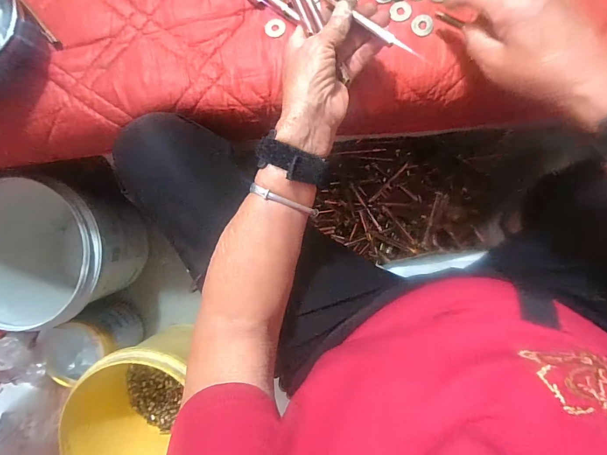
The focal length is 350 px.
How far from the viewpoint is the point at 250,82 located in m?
0.372

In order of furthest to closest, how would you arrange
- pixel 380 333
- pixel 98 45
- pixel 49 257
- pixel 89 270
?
pixel 49 257 → pixel 89 270 → pixel 98 45 → pixel 380 333

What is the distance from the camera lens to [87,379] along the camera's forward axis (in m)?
0.605

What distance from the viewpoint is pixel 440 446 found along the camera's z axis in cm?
21.7

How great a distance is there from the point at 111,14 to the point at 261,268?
0.338 m

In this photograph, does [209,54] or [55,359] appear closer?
[209,54]

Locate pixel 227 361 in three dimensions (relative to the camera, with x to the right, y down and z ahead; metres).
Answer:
(-0.064, 0.111, 0.283)

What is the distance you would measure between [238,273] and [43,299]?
73.4cm

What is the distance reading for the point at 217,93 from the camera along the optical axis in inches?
14.70

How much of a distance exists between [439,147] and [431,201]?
164mm

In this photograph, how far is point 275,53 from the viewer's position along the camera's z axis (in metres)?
0.368

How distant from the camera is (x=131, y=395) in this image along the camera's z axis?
795 mm

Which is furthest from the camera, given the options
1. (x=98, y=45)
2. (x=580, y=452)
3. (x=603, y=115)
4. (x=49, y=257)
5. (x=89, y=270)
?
(x=49, y=257)

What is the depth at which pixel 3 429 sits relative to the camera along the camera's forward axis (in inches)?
24.10

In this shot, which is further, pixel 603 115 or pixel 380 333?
pixel 380 333

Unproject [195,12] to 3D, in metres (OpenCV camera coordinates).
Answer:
(-0.122, -0.240, 0.376)

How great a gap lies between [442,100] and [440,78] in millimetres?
24

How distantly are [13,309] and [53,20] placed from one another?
0.629 metres

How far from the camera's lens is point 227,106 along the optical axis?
378mm

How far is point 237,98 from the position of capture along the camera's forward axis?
0.376 m

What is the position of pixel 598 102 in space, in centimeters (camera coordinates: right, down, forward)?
(20.8, -8.9, 26.8)

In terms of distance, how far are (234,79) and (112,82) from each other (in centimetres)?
13.6

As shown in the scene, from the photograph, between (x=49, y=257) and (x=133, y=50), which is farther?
(x=49, y=257)
